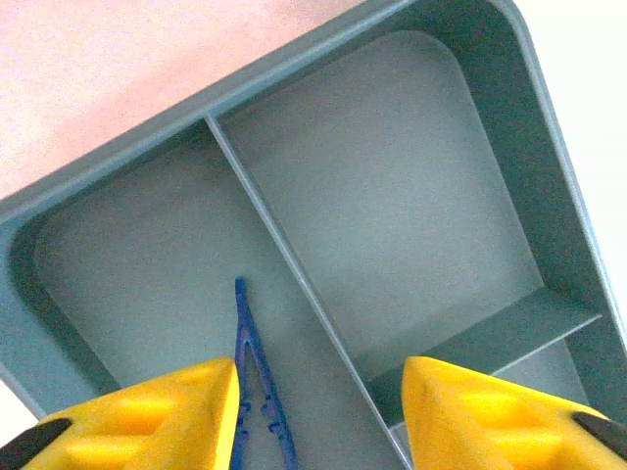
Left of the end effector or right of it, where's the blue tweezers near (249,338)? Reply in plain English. In the photo, the blue tweezers near (249,338) is found to the left of the gripper.
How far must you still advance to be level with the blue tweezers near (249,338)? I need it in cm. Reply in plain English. Depth-wise, along the approach, the blue tweezers near (249,338) lies in front of the fingers by 3.0 centimetres.
